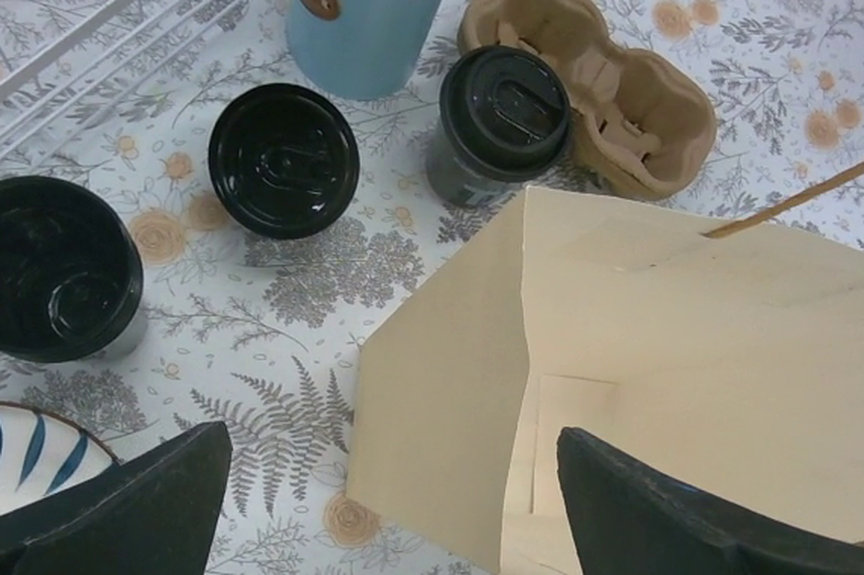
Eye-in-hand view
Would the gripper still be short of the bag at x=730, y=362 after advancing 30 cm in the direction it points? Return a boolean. false
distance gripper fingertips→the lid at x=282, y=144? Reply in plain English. Straight-line range from the fingertips to the lid at x=282, y=144: 27.3 cm.
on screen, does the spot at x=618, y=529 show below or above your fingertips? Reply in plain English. In the shot, the spot at x=618, y=529 is below the fingertips.
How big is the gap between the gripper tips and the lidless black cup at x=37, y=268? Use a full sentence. The lidless black cup at x=37, y=268 sits 28.9 cm from the gripper's fingertips.
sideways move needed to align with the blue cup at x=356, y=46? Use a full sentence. Relative to the jaws, the side-to-side position of the blue cup at x=356, y=46 is 2.8 cm left.
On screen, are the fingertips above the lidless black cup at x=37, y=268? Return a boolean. False.
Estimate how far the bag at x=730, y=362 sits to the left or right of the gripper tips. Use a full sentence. The arm's lateral step to align the jaws with the bag at x=730, y=362 is 19.4 cm right.
